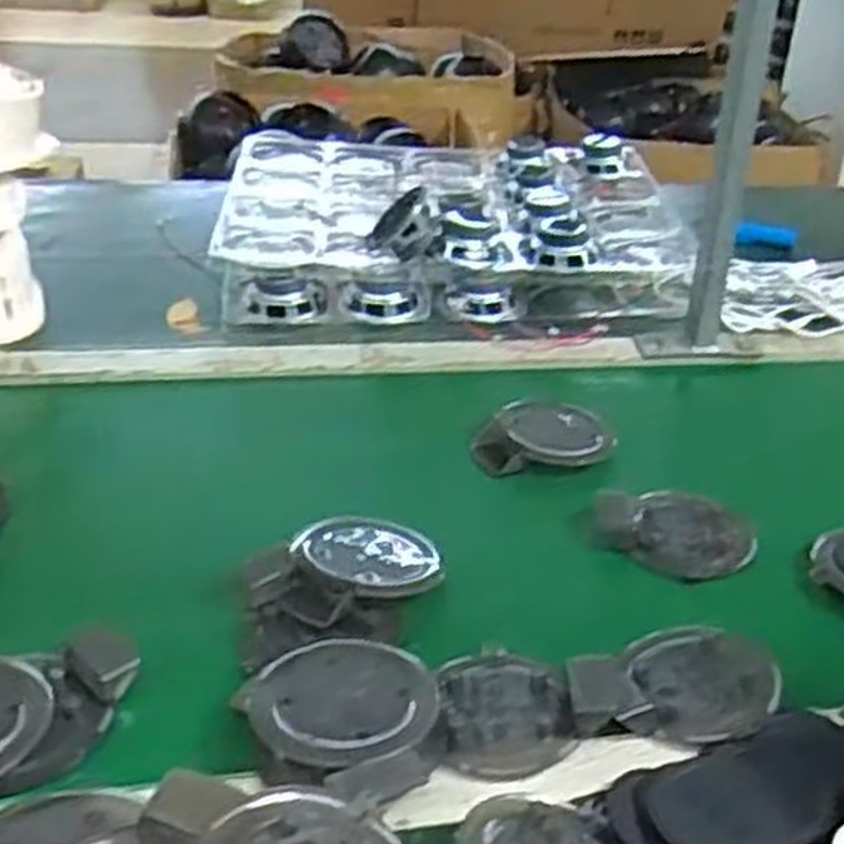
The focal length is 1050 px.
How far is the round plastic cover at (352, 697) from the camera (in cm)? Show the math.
Opposite edges: (253, 734), (434, 676)
Physical span ~ 9.4 cm
Span in pixels = sqrt((434 - 253)**2 + (734 - 676)**2) = 190 px
Depth = focal length * physical span / span in pixels = 1050 * 9.4 / 190 = 51.9 cm
